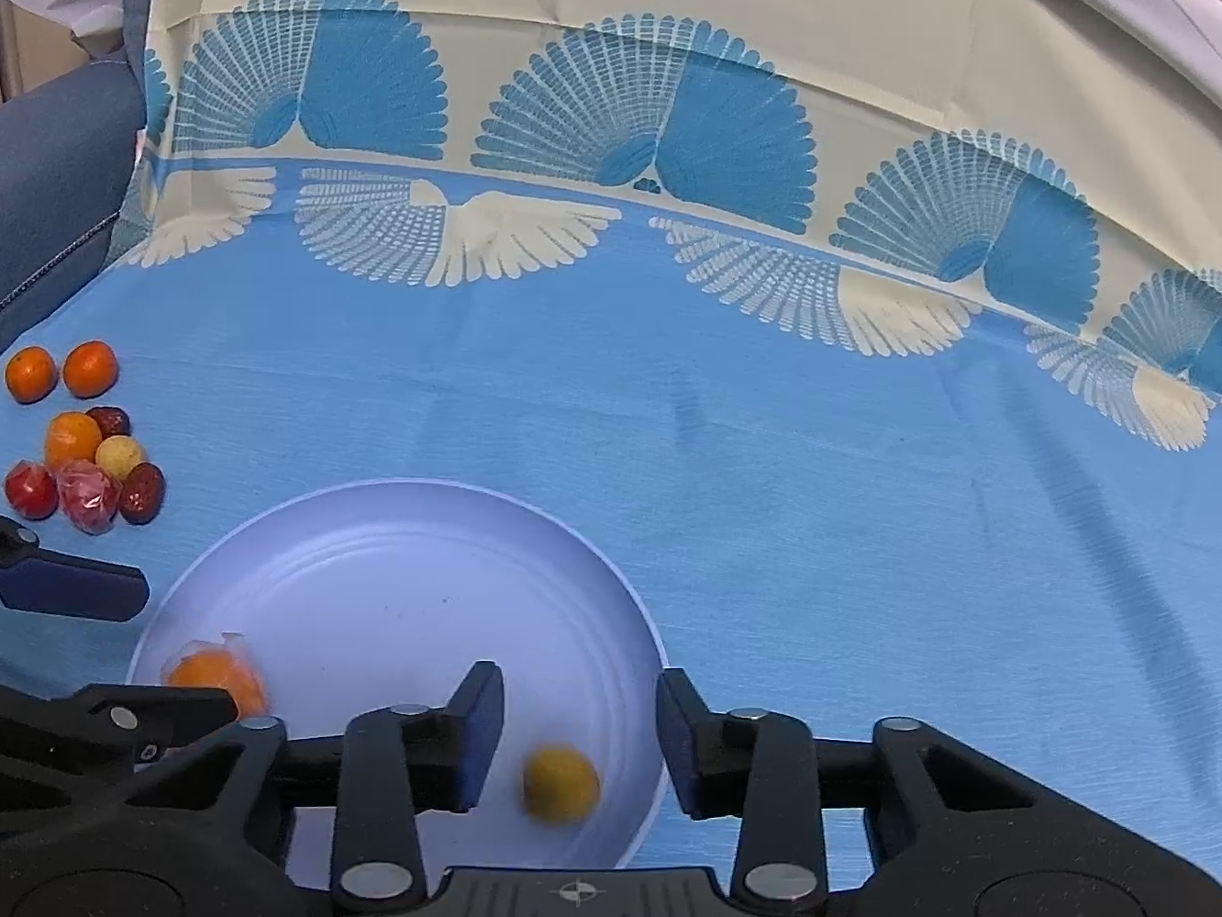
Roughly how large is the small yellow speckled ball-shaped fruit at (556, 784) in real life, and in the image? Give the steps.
True size ≈ 2.6 cm
Edge pixels: (522, 784), (599, 784)
Size in pixels = 599 - 522 = 77 px
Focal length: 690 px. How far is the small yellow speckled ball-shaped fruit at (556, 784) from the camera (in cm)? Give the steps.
Depth = focal length · true size / size in pixels = 690 · 2.6 / 77 = 23.3 cm
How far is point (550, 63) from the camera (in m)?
0.46
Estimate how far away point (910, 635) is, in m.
0.28
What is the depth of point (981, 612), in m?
0.30
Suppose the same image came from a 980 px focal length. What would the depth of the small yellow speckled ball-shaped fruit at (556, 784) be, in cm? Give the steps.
Depth = focal length · true size / size in pixels = 980 · 2.6 / 77 = 33.1 cm
